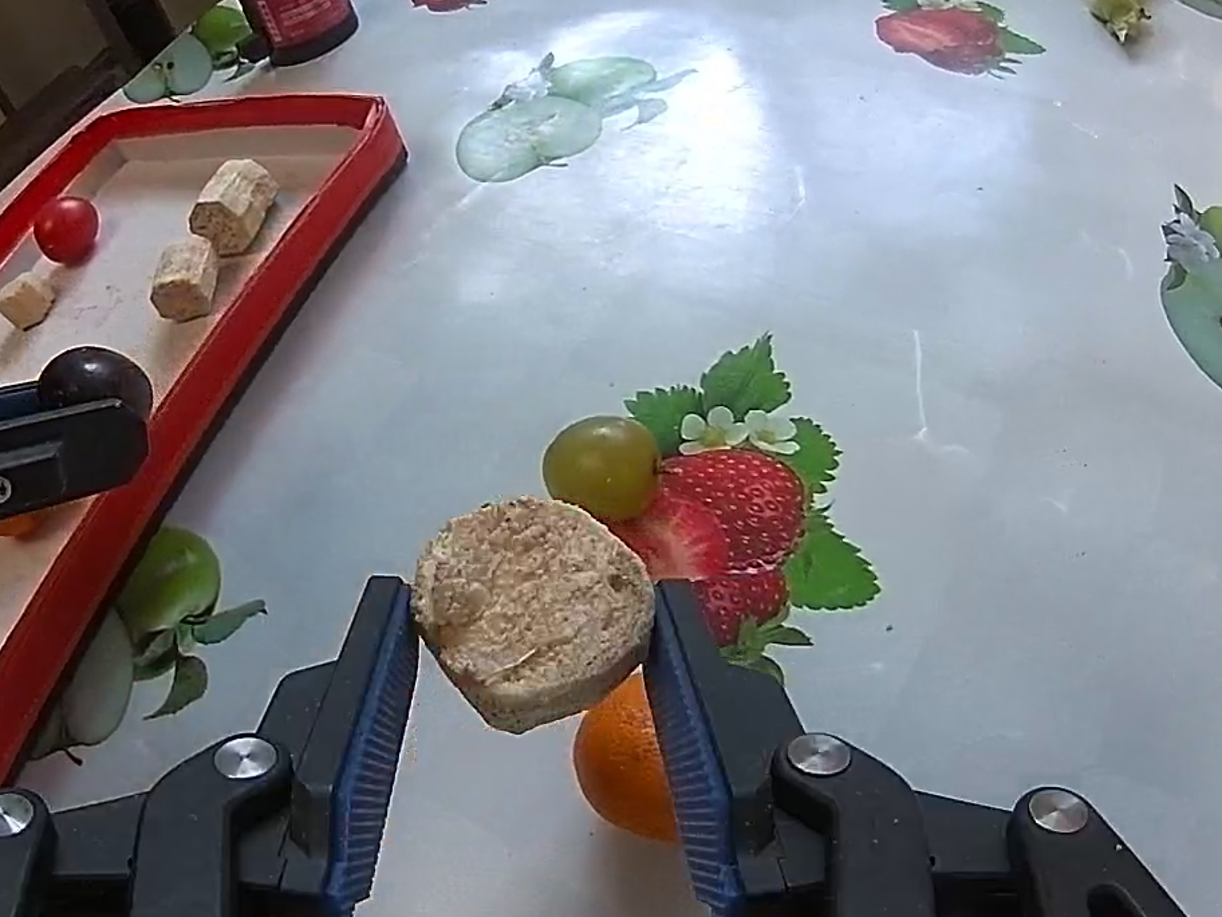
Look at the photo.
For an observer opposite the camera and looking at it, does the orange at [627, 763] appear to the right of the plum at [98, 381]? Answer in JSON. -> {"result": "no"}
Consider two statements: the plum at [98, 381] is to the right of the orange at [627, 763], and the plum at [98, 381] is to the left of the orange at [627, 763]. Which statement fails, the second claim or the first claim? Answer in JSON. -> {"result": "the first claim"}
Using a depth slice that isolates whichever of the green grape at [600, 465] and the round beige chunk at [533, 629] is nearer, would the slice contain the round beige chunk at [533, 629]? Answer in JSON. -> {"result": "yes"}
